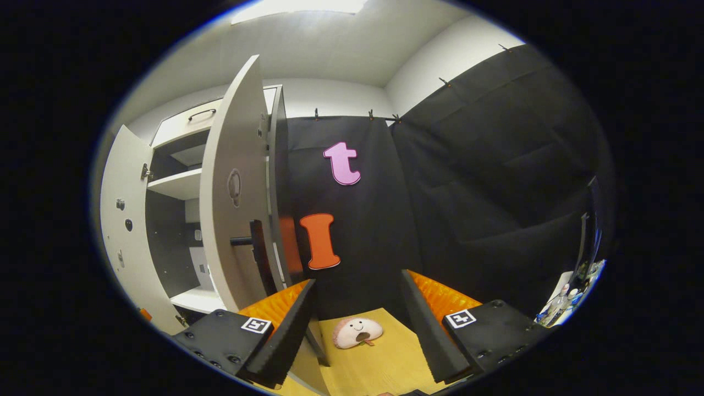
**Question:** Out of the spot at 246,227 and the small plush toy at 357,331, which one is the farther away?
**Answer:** The small plush toy at 357,331.

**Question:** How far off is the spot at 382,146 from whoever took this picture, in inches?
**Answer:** About 41.2 in.

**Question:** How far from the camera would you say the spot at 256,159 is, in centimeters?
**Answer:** About 29.3 cm.

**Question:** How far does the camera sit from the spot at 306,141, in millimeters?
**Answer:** About 941 mm.

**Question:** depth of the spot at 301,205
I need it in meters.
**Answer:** About 0.862 m.

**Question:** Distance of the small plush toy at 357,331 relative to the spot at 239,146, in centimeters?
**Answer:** About 84.3 cm.

